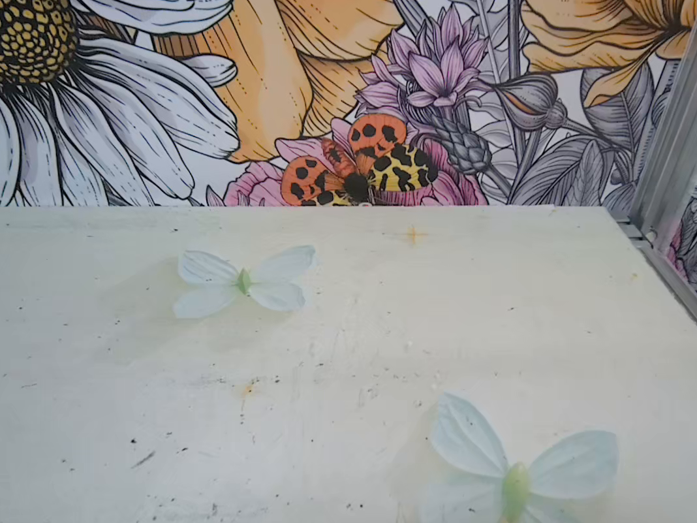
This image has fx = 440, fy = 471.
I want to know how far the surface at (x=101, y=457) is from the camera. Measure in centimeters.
24.0 cm

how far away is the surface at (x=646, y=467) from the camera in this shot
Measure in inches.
7.6 in

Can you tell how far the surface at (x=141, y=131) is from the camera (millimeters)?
453 mm

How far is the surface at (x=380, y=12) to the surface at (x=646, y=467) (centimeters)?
36.6 cm

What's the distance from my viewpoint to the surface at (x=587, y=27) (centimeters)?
37.2 cm

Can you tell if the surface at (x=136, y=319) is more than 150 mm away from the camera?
yes

